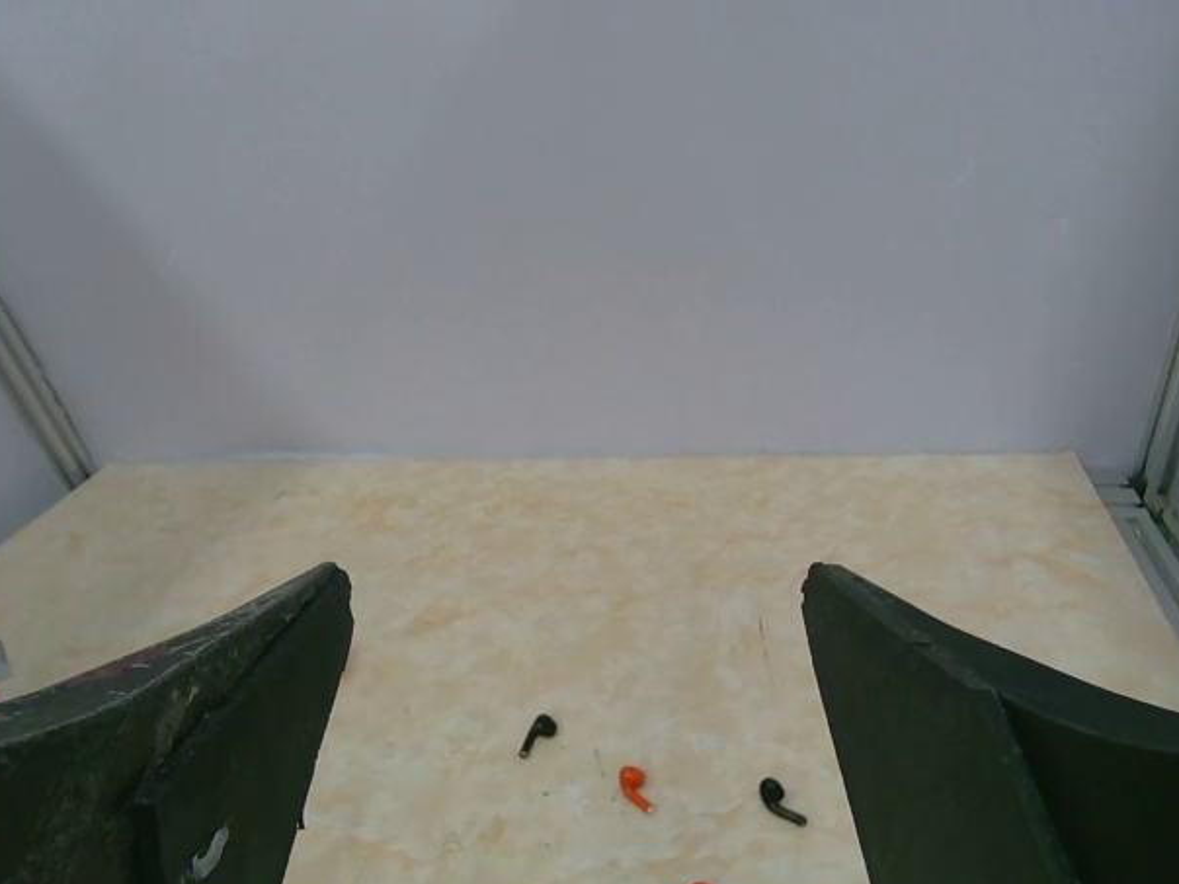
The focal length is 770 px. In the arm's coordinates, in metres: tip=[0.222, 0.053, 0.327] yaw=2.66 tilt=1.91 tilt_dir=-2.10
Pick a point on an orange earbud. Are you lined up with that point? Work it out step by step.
Orange earbud: pixel (629, 779)
Spot straight below the gripper: below the picture
Offset right in the picture ≈ -0.018 m
Offset up in the picture ≈ 0.192 m
Picture right, in the arm's axes = (cos(yaw), sin(yaw)) = (cos(2.66), sin(2.66)) = (-0.886, 0.463)
Picture up, in the arm's axes = (-sin(yaw), cos(yaw)) = (-0.463, -0.886)
Move = offset right · picture right + offset up · picture up = -0.018 · (-0.886, 0.463) + 0.192 · (-0.463, -0.886) = (-0.073, -0.178) m
New position = tip + move = (0.222, 0.053) + (-0.073, -0.178) = (0.149, -0.125) m
Distance to move = √((-0.073)² + (-0.178)²) = 0.192 m
Lined up (within 0.02 m)? 0.192 ≥ 0.02, so no
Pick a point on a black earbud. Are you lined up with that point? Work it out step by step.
Black earbud: pixel (772, 791)
Spot straight below the gripper: below the picture
Offset right in the picture ≈ 0.065 m
Offset up in the picture ≈ 0.172 m
Picture right, in the arm's axes = (cos(yaw), sin(yaw)) = (cos(2.66), sin(2.66)) = (-0.886, 0.463)
Picture up, in the arm's axes = (-sin(yaw), cos(yaw)) = (-0.463, -0.886)
Move = offset right · picture right + offset up · picture up = 0.065 · (-0.886, 0.463) + 0.172 · (-0.463, -0.886) = (-0.137, -0.122) m
New position = tip + move = (0.222, 0.053) + (-0.137, -0.122) = (0.085, -0.069) m
Distance to move = √((-0.137)² + (-0.122)²) = 0.183 m
Lined up (within 0.02 m)? 0.183 ≥ 0.02, so no
